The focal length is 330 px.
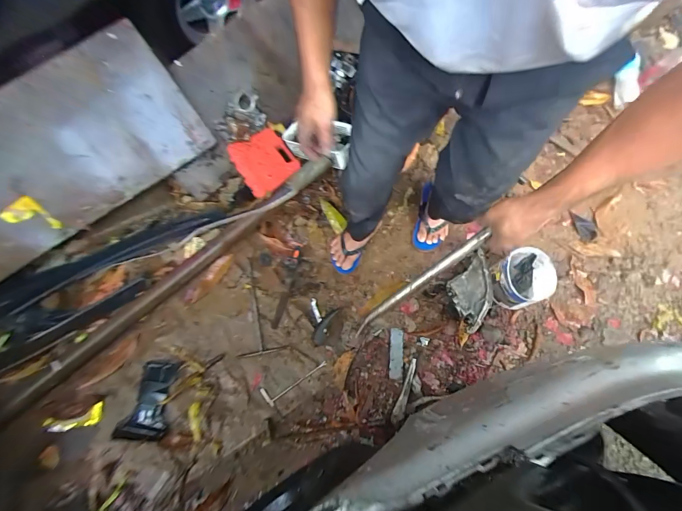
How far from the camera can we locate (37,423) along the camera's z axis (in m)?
1.015

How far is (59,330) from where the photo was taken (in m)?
1.105

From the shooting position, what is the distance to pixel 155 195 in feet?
4.315

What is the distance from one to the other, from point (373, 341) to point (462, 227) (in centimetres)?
52.2

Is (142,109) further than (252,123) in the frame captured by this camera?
No

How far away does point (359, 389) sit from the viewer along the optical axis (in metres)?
1.017

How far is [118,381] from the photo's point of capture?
1.068 m

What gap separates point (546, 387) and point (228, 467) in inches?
36.51

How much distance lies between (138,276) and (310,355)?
2.126ft

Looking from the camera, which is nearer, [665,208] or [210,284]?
[210,284]

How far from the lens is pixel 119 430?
998mm

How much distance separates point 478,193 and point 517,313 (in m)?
0.628

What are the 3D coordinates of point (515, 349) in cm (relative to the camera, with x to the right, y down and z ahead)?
(55.4, 29.8, 105.4)

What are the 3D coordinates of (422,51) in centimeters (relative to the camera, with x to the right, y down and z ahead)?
(9.5, -23.6, 38.3)

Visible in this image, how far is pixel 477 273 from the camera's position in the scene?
1.064m

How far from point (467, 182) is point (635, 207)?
1113mm

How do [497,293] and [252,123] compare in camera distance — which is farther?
[252,123]

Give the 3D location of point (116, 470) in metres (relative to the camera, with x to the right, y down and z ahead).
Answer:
(-0.661, 0.633, 0.974)

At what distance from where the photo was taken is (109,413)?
3.408ft

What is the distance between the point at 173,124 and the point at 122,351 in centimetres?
77.8

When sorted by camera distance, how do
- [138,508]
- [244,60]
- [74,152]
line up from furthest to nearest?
1. [244,60]
2. [74,152]
3. [138,508]

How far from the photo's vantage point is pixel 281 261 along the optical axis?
3.812 feet

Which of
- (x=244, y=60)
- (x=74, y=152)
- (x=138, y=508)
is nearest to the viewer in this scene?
(x=138, y=508)
